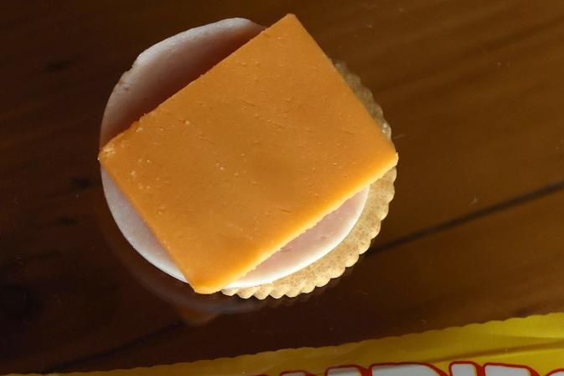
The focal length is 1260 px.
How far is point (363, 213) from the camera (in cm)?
23.9
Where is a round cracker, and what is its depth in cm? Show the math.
Pixel: (351, 238)
Endpoints: (294, 296), (386, 124)
Apparent span = √((386 - 294)² + (296 - 124)²) = 195 px
Actual span ≈ 3.7 cm
Distance = focal length · actual span / apparent span = 1260 · 3.7 / 195 = 23.9 cm
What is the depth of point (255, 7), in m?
0.25
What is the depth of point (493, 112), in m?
0.25
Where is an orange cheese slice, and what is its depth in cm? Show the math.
Pixel: (247, 155)
Endpoints: (147, 223), (348, 87)
Apparent span = √((348 - 147)² + (223 - 87)²) = 243 px
Actual span ≈ 4.3 cm
Distance = focal length · actual span / apparent span = 1260 · 4.3 / 243 = 22.3 cm
